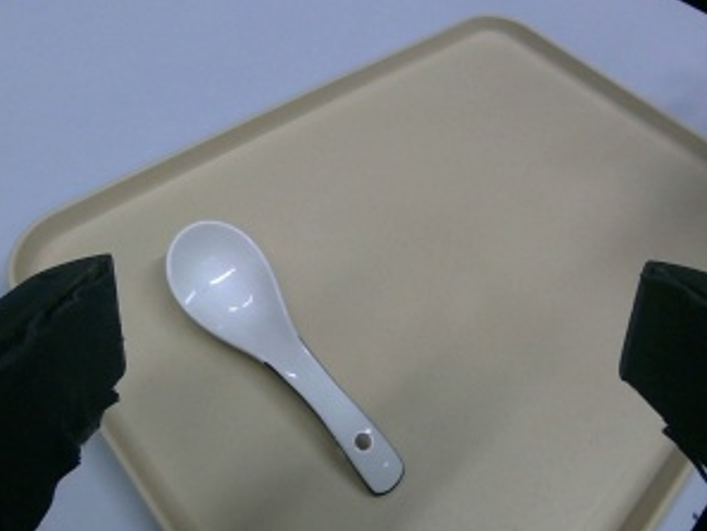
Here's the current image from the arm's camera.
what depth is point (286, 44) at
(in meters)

Approx. 0.350 meters.

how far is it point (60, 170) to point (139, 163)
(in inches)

Approx. 1.6 inches.

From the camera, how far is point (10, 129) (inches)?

Approx. 10.6 inches.

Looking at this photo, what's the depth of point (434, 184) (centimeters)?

Approx. 29.6 centimeters.

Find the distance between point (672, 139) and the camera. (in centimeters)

Approx. 35.1 centimeters.

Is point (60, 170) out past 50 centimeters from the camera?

No.

